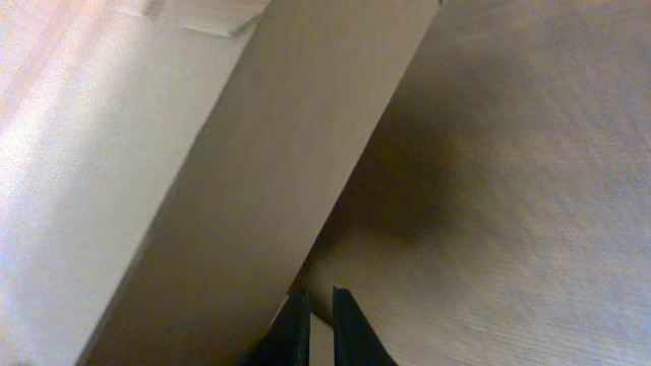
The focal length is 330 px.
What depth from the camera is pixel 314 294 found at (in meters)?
0.162

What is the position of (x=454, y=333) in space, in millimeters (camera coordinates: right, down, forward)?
(49, 57, 123)

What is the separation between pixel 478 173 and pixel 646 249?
48mm

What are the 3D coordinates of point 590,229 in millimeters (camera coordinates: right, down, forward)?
(80, 14, 98)

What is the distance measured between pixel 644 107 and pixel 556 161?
2.4 centimetres

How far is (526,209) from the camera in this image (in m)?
0.107

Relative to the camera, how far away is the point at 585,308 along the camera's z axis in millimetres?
100

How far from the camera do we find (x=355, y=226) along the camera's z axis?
14.7 cm

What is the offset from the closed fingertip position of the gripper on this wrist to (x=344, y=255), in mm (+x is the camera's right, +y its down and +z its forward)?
(10, -1, 56)

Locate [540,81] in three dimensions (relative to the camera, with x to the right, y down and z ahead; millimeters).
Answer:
(69, -32, 103)

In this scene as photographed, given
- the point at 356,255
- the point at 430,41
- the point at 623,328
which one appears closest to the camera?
the point at 623,328

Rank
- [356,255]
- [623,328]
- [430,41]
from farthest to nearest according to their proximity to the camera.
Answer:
[356,255] → [430,41] → [623,328]

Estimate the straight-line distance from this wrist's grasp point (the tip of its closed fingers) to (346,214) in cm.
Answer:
5.9

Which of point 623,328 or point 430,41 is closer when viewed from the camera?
point 623,328

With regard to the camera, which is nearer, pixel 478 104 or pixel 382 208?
pixel 478 104

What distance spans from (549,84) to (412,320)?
0.098 metres

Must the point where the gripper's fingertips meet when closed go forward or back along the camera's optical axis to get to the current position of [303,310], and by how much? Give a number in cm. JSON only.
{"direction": "back", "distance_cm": 1.8}

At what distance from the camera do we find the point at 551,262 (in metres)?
0.104

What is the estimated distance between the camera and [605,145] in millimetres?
95

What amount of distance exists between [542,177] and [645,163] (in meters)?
0.024

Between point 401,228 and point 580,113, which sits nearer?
point 580,113

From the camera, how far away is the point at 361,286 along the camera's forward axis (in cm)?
14.6

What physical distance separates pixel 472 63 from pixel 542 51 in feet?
0.068

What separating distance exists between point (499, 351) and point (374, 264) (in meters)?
0.054

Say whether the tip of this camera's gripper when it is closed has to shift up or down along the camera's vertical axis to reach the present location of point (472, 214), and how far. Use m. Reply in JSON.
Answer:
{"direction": "up", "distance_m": 0.023}

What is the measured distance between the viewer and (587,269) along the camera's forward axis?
0.325 ft

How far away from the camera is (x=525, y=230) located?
10.8 centimetres
